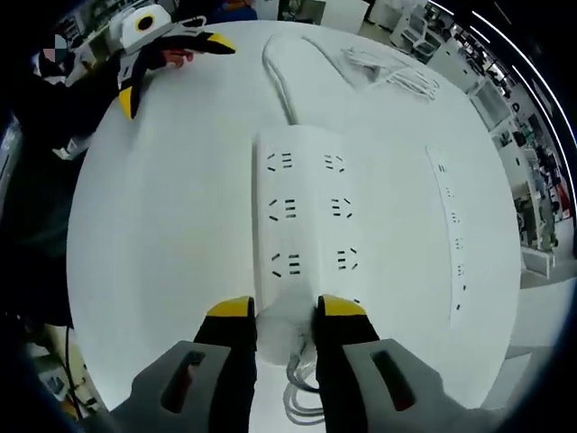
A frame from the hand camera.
* **depth diff the point at 296,91 - the point at 178,301:** 8.0 cm.
* **the point at 185,178 observed depth:** 18.3 cm.
* **the point at 269,196 observed depth:** 16.3 cm.
